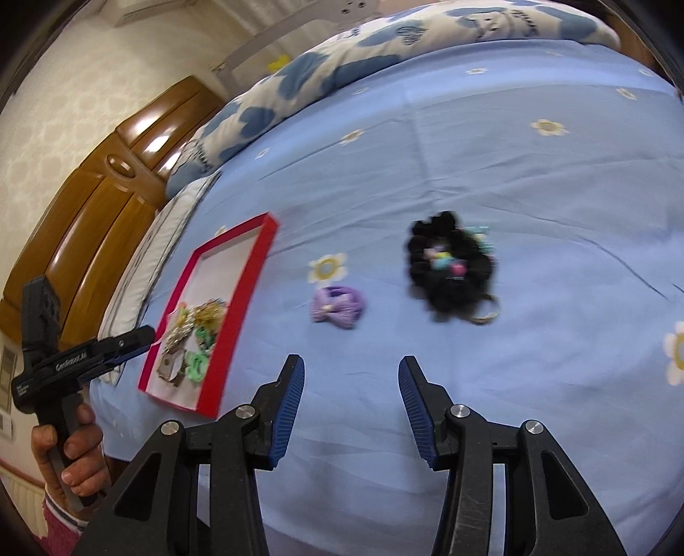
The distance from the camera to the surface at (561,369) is 11.4 cm.
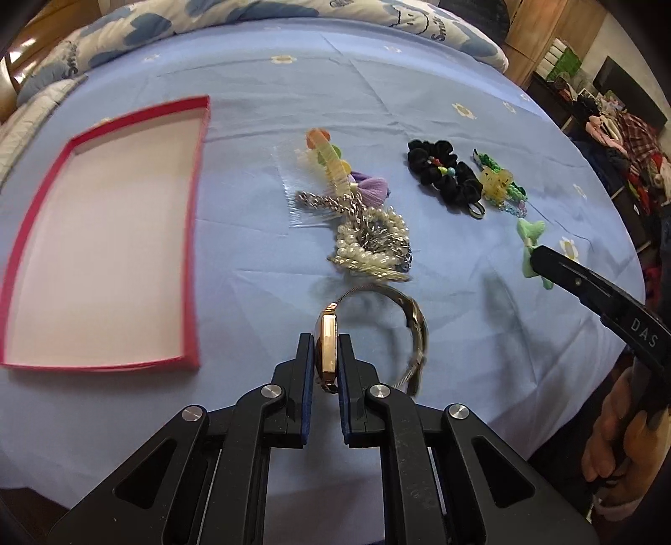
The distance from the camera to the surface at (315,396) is 12.9 cm.
